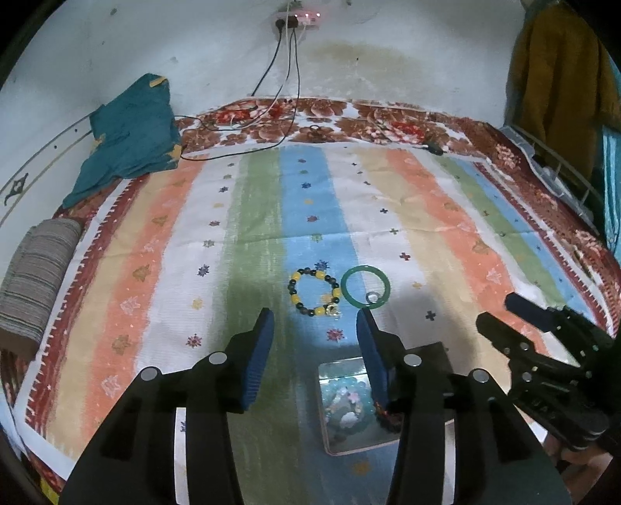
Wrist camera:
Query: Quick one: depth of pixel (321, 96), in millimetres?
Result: Approximately 833mm.
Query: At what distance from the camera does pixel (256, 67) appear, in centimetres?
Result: Approximately 70.8cm.
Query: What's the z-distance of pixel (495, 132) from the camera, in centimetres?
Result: Approximately 82.3cm.
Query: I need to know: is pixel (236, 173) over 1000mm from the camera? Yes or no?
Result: No.
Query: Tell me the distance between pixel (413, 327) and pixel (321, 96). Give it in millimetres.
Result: Approximately 938mm.
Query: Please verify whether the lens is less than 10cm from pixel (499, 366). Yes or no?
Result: No.
